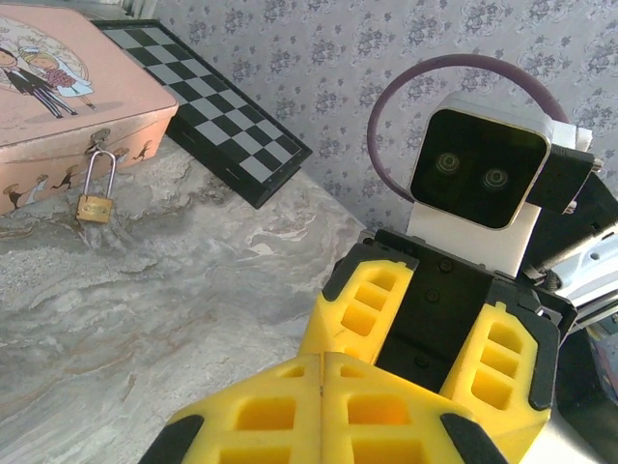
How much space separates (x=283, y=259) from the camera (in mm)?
519

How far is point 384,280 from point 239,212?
40.5 centimetres

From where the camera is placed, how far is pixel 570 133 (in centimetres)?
13.3

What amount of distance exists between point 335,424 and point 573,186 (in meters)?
0.127

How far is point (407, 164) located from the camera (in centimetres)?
70.5

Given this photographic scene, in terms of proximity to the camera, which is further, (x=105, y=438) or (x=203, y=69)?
(x=203, y=69)

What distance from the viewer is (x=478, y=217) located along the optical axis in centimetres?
15.5

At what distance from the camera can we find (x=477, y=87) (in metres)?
0.609

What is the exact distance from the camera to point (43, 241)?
13.66 inches

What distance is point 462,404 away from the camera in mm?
104

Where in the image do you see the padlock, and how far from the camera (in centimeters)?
(95,201), 37.7 centimeters

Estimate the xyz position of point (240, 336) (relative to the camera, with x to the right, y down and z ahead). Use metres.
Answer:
(-0.078, 0.111, 0.403)

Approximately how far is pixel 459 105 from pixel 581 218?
115 millimetres

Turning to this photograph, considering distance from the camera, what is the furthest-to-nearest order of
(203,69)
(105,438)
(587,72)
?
(203,69), (587,72), (105,438)

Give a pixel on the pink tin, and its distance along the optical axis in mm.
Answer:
(58, 116), 336 mm

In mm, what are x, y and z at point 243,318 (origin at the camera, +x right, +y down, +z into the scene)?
(-78, 95, 421)

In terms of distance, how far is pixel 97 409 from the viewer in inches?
11.40

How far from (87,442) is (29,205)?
0.226m

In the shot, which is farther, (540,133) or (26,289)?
(26,289)
